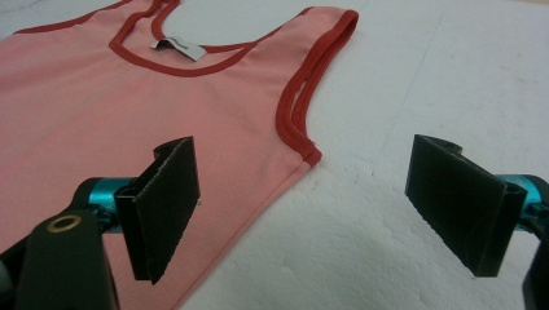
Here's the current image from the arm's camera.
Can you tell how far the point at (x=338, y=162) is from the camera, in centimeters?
15.2
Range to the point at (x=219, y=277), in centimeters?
11.7
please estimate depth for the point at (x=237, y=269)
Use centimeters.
11.8
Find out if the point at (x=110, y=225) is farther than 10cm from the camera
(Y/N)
N
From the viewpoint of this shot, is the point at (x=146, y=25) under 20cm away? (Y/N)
N
